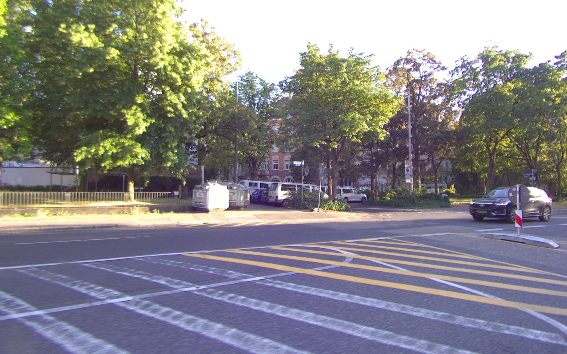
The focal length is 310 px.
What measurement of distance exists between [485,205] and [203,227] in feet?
43.1

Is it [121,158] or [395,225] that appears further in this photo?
[121,158]

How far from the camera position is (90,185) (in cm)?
3916

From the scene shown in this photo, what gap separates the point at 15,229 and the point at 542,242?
16791 millimetres

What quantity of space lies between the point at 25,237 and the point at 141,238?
3509 mm

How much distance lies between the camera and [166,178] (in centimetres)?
3497

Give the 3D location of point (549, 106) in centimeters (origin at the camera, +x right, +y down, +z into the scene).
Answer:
(2174, -556, 2515)

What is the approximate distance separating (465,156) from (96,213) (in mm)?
32349

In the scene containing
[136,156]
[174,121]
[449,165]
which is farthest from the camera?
[449,165]

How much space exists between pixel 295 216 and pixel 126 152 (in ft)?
30.7

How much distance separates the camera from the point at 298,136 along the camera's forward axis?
2028cm

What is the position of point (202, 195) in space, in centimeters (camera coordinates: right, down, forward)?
(-449, 101, 1748)

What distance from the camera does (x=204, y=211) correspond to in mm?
17579

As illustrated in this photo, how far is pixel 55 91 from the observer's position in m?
19.6

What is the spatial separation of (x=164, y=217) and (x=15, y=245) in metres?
7.19

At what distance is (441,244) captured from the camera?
25.7 feet

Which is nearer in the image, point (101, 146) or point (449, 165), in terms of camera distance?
point (101, 146)

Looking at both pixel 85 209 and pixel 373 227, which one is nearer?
pixel 373 227

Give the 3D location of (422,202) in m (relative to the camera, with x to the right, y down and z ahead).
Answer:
(12.19, 2.18, 27.02)

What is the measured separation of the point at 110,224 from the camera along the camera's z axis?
12718 mm

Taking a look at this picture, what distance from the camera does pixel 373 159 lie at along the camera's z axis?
31131mm

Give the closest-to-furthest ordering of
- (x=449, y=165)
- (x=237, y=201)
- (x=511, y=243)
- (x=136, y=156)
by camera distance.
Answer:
(x=511, y=243) < (x=136, y=156) < (x=237, y=201) < (x=449, y=165)

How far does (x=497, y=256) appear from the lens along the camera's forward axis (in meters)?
6.62
